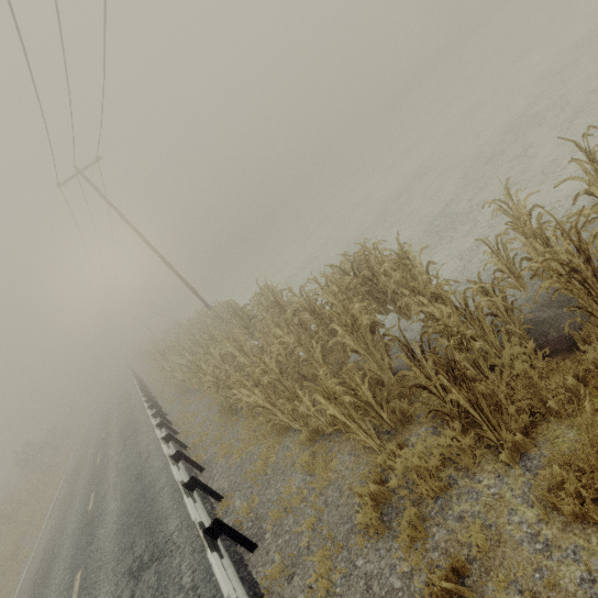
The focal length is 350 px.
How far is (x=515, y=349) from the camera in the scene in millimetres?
4567

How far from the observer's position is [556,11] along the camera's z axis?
2314 centimetres

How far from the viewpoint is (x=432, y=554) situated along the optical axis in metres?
3.70

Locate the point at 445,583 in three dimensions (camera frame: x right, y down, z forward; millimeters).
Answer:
(1321, 2561, 3055)

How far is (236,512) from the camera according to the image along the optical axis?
6.62 metres

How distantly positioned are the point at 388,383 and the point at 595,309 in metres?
3.35

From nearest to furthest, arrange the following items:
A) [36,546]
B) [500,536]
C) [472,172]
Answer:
[500,536] → [472,172] → [36,546]

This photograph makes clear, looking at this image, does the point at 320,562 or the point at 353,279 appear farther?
the point at 353,279

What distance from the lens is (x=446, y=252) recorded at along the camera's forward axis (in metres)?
9.18

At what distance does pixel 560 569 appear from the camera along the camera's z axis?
2.89 meters

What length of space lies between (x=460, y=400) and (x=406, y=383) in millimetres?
2225

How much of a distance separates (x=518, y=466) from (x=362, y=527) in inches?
77.6

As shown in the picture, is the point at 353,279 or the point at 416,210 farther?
the point at 416,210

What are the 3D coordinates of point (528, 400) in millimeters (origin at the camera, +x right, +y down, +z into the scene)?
(2619, 1168, 3939)

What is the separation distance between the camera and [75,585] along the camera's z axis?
909 cm

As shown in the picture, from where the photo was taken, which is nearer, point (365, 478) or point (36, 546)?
point (365, 478)

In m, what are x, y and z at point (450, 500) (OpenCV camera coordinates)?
(1.76, 2.36, 4.00)

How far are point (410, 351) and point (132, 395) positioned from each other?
2932 cm

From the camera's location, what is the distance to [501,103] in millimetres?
15893

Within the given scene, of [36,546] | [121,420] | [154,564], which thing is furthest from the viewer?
[121,420]
